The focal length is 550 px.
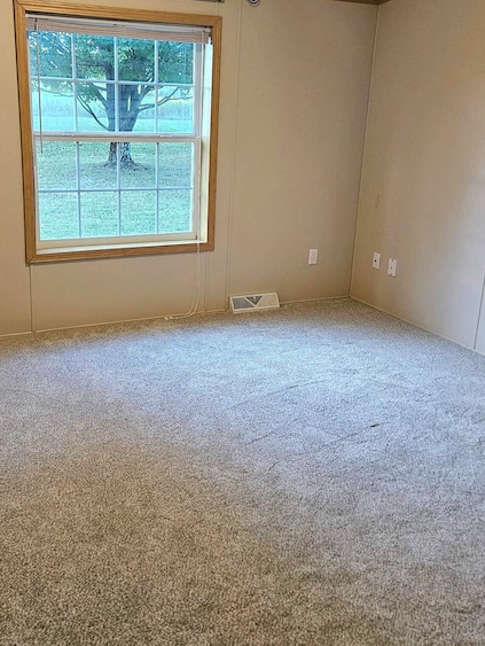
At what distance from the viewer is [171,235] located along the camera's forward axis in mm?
3863

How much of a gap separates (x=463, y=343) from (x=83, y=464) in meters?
2.48

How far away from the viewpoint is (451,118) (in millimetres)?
3438

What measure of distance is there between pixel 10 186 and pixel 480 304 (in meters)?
2.92

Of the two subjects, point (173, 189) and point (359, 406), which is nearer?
point (359, 406)

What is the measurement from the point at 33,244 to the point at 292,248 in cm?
188

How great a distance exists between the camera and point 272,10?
357cm

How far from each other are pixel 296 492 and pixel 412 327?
2129mm

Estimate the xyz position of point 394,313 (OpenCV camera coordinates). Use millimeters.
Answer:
(1104, -76, 4119)

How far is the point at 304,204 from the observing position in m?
4.12

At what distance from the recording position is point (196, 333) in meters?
3.63

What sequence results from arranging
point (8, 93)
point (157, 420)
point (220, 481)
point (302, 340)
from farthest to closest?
point (302, 340) > point (8, 93) > point (157, 420) > point (220, 481)

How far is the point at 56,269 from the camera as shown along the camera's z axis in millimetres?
3475

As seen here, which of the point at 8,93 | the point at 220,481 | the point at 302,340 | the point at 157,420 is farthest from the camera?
the point at 302,340

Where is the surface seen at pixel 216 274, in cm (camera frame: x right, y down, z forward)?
(-19, -35, 398)

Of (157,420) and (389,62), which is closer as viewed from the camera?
(157,420)

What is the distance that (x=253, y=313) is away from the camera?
160 inches

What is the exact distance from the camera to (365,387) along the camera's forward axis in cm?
299

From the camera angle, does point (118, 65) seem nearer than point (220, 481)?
No

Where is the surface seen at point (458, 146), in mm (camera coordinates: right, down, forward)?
(1317, -1088, 3414)

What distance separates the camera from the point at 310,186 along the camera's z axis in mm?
4087

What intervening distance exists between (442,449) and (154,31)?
9.52 feet

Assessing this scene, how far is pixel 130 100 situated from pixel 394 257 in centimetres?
214
